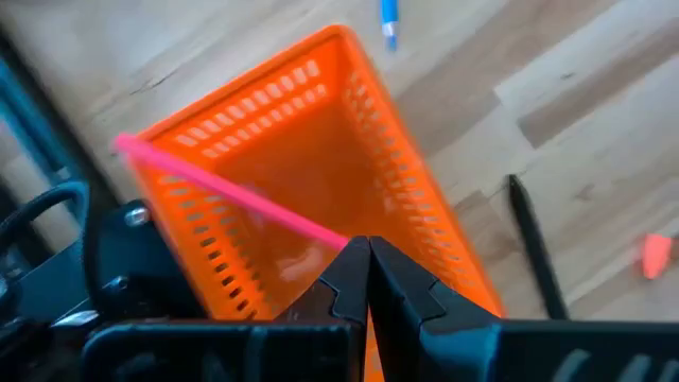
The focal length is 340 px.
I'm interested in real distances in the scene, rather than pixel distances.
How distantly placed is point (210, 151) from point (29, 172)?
0.373 feet

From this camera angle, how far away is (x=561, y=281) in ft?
0.693

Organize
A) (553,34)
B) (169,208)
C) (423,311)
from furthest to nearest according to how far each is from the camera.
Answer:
1. (553,34)
2. (169,208)
3. (423,311)

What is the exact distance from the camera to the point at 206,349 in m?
0.034

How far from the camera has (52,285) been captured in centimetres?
17.8

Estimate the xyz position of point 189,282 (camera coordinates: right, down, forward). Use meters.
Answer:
(-0.080, 0.047, 0.180)

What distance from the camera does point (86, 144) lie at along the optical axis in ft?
0.701

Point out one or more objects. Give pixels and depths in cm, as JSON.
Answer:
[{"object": "pink pen", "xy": [229, 191], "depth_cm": 18.0}, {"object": "orange bin", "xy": [317, 138], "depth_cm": 21.1}]

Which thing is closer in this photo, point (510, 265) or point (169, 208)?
point (169, 208)

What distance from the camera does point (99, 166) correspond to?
21.3cm

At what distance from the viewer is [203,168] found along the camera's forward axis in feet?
0.671

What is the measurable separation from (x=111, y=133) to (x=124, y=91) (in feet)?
0.089

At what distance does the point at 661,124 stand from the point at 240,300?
0.270 m

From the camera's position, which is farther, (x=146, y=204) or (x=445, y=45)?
(x=445, y=45)

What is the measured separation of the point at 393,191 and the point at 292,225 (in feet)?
0.207

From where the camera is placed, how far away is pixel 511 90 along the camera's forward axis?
0.208m

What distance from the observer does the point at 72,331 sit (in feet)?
0.507

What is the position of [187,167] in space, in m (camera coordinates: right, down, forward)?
(-0.079, -0.014, 0.175)
